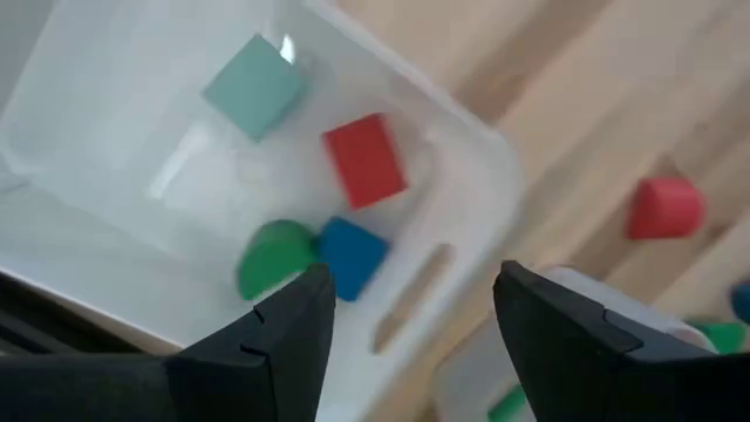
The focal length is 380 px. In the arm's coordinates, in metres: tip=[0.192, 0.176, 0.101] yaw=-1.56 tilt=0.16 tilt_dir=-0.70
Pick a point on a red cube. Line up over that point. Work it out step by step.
Red cube: pixel (365, 158)
Spot straight below the gripper: (377, 209)
Error right in the picture ≈ -0.009 m
Error up in the picture ≈ 0.029 m
Picture right, in the arm's axes = (cos(yaw), sin(yaw)) = (cos(-1.56), sin(-1.56)) = (0.011, -1.000)
Picture up, in the arm's axes = (-sin(yaw), cos(yaw)) = (1.000, 0.011)
Move = error right × picture right + error up × picture up = -0.009 × (0.011, -1.000) + 0.029 × (1.000, 0.011) = (0.029, 0.009) m
New position = tip + move = (0.192, 0.176) + (0.029, 0.009) = (0.221, 0.185) m
Distance to move = √(0.029² + 0.009²) = 0.030 m
Lined up to begin with (within 0.02 m)? 0.030 ≥ 0.02, so no
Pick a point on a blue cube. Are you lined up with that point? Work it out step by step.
Blue cube: pixel (349, 254)
Spot straight below the gripper: (377, 209)
Error right in the picture ≈ -0.016 m
Error up in the picture ≈ -0.018 m
Picture right, in the arm's axes = (cos(yaw), sin(yaw)) = (cos(-1.56), sin(-1.56)) = (0.011, -1.000)
Picture up, in the arm's axes = (-sin(yaw), cos(yaw)) = (1.000, 0.011)
Move = error right × picture right + error up × picture up = -0.016 × (0.011, -1.000) + (-0.018) × (1.000, 0.011) = (-0.018, 0.016) m
New position = tip + move = (0.192, 0.176) + (-0.018, 0.016) = (0.174, 0.192) m
Distance to move = √((-0.018)² + 0.016²) = 0.024 m
Lined up (within 0.02 m)? 0.024 ≥ 0.02, so no
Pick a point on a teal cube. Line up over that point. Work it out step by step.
Teal cube: pixel (254, 86)
Spot straight below the gripper: (377, 209)
Error right in the picture ≈ -0.059 m
Error up in the picture ≈ 0.063 m
Picture right, in the arm's axes = (cos(yaw), sin(yaw)) = (cos(-1.56), sin(-1.56)) = (0.011, -1.000)
Picture up, in the arm's axes = (-sin(yaw), cos(yaw)) = (1.000, 0.011)
Move = error right × picture right + error up × picture up = -0.059 × (0.011, -1.000) + 0.063 × (1.000, 0.011) = (0.062, 0.060) m
New position = tip + move = (0.192, 0.176) + (0.062, 0.060) = (0.254, 0.236) m
Distance to move = √(0.062² + 0.060²) = 0.086 m
Lined up to begin with (within 0.02 m)? 0.086 ≥ 0.02, so no
